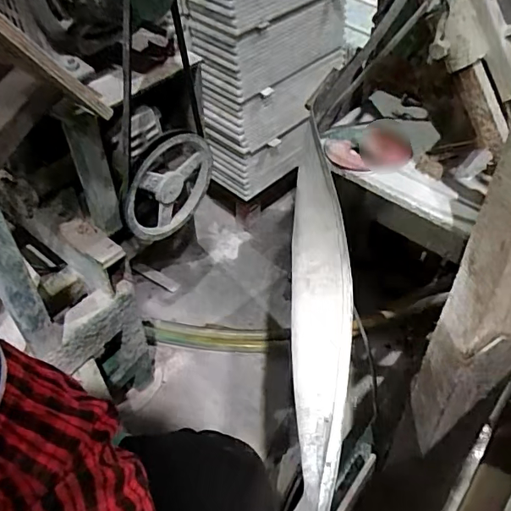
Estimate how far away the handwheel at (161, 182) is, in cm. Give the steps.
Edge pixels: (197, 134), (138, 239)
True span ≈ 21.2 cm
Apparent span = √((197 - 138)² + (239 - 134)²) = 120 px
Focal length ≈ 490 px
Distance = focal length · true span / apparent span = 490 · 21.2 / 120 = 86.6 cm
